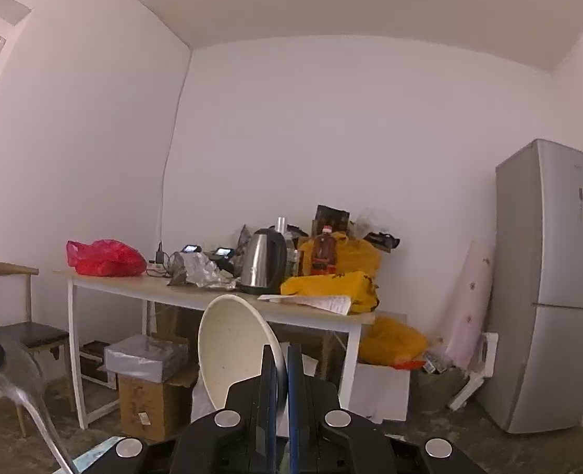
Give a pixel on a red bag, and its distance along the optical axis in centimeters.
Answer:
[104,258], 104.2 centimeters

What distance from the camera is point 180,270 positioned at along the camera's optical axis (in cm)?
94.3

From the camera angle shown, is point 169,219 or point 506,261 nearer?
point 506,261

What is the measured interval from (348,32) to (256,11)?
2.460 ft

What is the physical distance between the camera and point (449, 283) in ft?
6.23

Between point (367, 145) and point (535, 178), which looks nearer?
point (535, 178)

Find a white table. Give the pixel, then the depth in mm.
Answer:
[195, 300], 874 mm

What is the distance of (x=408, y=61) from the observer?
2130 mm

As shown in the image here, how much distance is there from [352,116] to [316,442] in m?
2.33

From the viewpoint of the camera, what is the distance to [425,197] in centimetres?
197.8

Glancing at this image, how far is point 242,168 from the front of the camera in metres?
2.31

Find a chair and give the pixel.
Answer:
(17, 337)

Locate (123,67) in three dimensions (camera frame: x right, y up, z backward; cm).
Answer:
(-116.7, 124.7, -182.1)

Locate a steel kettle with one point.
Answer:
(263, 264)

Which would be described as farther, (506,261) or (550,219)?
(506,261)

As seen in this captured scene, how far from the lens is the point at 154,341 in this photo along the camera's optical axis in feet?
4.31

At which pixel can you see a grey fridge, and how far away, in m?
(549, 284), 1.218 m

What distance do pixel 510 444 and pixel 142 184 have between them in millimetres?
2915

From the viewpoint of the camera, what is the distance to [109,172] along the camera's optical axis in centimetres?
186.6

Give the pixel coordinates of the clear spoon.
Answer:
(17, 378)

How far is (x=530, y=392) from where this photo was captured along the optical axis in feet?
3.88

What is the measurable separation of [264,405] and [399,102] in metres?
2.40

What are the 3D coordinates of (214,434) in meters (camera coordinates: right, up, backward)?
(-0.019, -0.049, -0.068)
